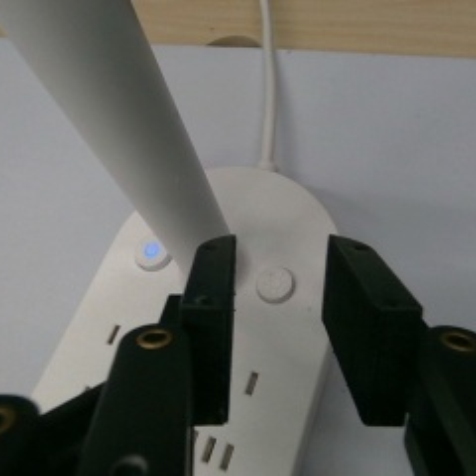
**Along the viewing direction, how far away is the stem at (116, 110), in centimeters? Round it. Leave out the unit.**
8

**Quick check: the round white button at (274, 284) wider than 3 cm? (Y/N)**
N.

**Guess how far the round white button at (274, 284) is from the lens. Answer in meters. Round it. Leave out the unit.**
0.16

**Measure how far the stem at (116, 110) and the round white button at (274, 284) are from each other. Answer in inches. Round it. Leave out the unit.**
4

